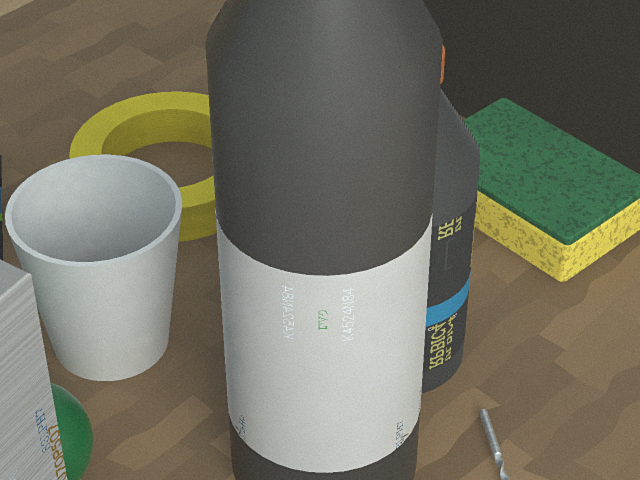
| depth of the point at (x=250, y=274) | 0.57 m |
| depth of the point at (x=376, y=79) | 0.51 m |
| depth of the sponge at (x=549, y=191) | 0.79 m |
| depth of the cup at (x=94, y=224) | 0.74 m |
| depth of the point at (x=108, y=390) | 0.73 m |
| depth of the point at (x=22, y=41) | 0.97 m |
